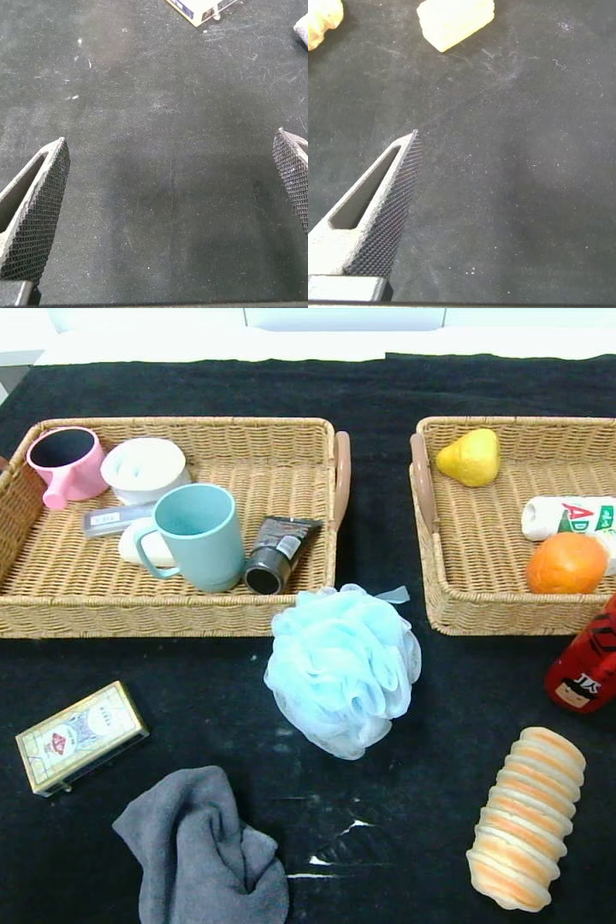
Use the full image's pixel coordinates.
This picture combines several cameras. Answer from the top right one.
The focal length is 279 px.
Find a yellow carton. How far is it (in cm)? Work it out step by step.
Position in the image: (454, 20)
Edge pixels: (420, 25), (484, 25)
Size in pixels = 484 - 420 = 64 px
Actual size ≈ 5.6 cm
Distance from the camera = focal length * actual size / size in pixels = 279 * 5.6 / 64 = 24.4 cm
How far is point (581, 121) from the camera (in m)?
0.213
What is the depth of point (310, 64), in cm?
23.8
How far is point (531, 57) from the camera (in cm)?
23.6
